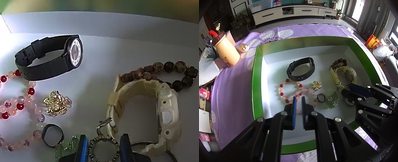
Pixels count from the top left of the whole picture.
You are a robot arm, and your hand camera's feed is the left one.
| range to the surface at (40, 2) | 0.197 metres |
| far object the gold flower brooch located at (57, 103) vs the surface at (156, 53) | the surface at (156, 53) |
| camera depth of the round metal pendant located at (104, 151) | 0.154 metres |
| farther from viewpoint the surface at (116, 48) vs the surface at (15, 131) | the surface at (116, 48) |
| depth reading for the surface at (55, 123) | 0.174 metres |
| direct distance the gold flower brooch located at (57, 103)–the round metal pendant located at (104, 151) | 0.061 metres |
